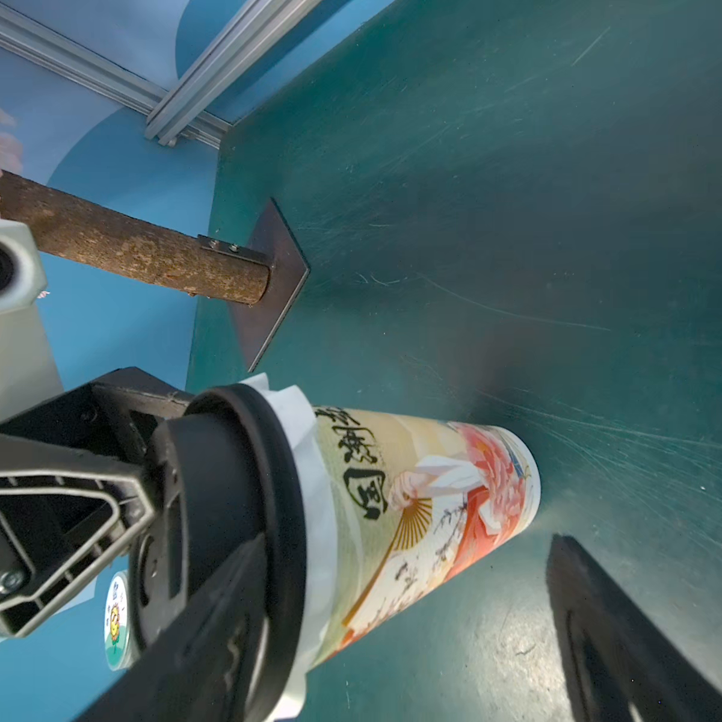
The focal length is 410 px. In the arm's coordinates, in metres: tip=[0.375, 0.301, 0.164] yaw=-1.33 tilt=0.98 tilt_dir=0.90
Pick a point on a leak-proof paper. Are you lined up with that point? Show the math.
Leak-proof paper: pixel (317, 499)
Going straight down, the gripper lands at: (605, 511)
Gap right in the picture ≈ -0.025 m
Gap up in the picture ≈ 0.014 m
Picture right, in the arm's axes = (cos(yaw), sin(yaw)) = (cos(-1.33), sin(-1.33)) = (0.238, -0.971)
Picture up, in the arm's axes = (-sin(yaw), cos(yaw)) = (0.971, 0.238)
Move = gap right * picture right + gap up * picture up = -0.025 * (0.238, -0.971) + 0.014 * (0.971, 0.238) = (0.008, 0.028) m
Goal = tip + move = (0.375, 0.301) + (0.008, 0.028) = (0.383, 0.329) m
Distance to move = sqrt(0.008^2 + 0.028^2) = 0.029 m
Lined up (within 0.02 m)? 0.029 >= 0.02, so no
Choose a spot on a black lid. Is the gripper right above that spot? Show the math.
Black lid: pixel (221, 499)
Going straight down, the gripper lands at: (605, 511)
Gap right in the picture ≈ -0.035 m
Gap up in the picture ≈ 0.015 m
Picture right, in the arm's axes = (cos(yaw), sin(yaw)) = (cos(-1.33), sin(-1.33)) = (0.238, -0.971)
Picture up, in the arm's axes = (-sin(yaw), cos(yaw)) = (0.971, 0.238)
Move = gap right * picture right + gap up * picture up = -0.035 * (0.238, -0.971) + 0.015 * (0.971, 0.238) = (0.006, 0.038) m
Goal = tip + move = (0.375, 0.301) + (0.006, 0.038) = (0.381, 0.339) m
Distance to move = sqrt(0.006^2 + 0.038^2) = 0.038 m
Lined up (within 0.02 m)? 0.038 >= 0.02, so no
